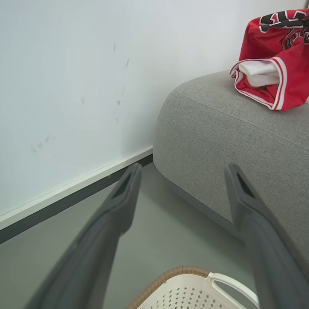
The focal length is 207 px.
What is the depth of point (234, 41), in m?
0.780
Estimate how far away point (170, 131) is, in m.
0.468
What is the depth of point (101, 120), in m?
0.502
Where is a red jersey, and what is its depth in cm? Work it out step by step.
Pixel: (289, 72)
Edge pixels: (265, 15), (292, 107)
Span in the image = √((292 - 265)² + (107 - 15)²) = 96 px
Physical span ≈ 18.2 cm
Distance from the camera = focal length × physical span / span in the image = 207 × 18.2 / 96 = 39.2 cm
